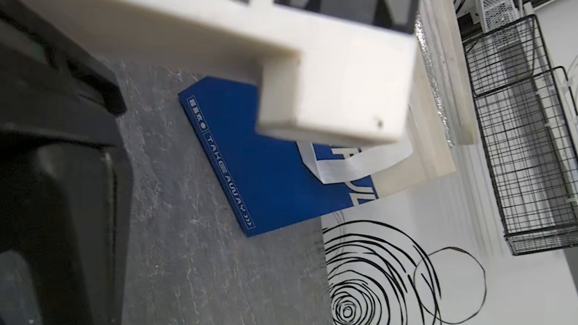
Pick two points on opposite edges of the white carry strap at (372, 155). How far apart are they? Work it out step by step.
True span ≈ 11.5 cm
Opposite edges: (304, 164), (413, 150)
Span in pixels = √((413 − 304)² + (164 − 150)²) = 110 px
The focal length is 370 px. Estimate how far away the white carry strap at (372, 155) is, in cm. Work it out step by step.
Distance = focal length × true span ÷ span in pixels = 370 × 11.5 ÷ 110 = 38.7 cm
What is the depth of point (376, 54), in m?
0.075
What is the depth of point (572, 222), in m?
0.525
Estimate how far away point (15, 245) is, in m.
0.072
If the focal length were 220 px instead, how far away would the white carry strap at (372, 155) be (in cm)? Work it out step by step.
Distance = focal length × true span ÷ span in pixels = 220 × 11.5 ÷ 110 = 23.0 cm
